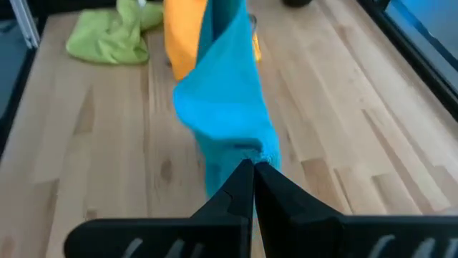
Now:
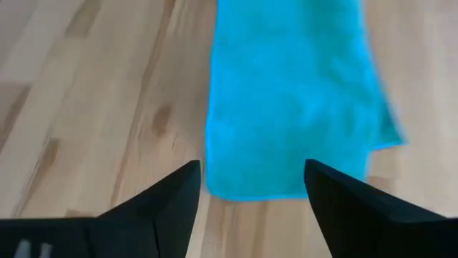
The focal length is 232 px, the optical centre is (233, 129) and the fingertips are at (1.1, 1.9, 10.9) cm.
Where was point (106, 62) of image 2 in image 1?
[112, 146]
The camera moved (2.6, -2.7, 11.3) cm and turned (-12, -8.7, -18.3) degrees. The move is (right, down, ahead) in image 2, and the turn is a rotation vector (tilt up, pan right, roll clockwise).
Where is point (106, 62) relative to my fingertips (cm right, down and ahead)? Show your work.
Match in image 1: (112, 146)
Lens distortion: small
Corrected for the turn = (112, 146) rotated by (12, 8.7, 18.3) degrees = (160, 66)
Disparity in x = 160 - 106 = 54 px
Pixels from centre = 160 - 233 = -73 px
Depth = (focal length * move right - pixels from centre * move ahead) / disparity = (232 * 2.6 - (-73) * 11.3) / 54 = (603.2 - (-824.9)) / 54 = 1428.1 / 54 = 26.4 cm
Right of the camera ~ -14.6 cm
Down from the camera ~ -7.7 cm
From the fingertips = (right, down, depth) - fingertips = (-14.6, -7.7, 26.4) - (1.1, 1.9, 10.9) = (-15.7, -9.6, 15.5) cm
Between the fingers? no
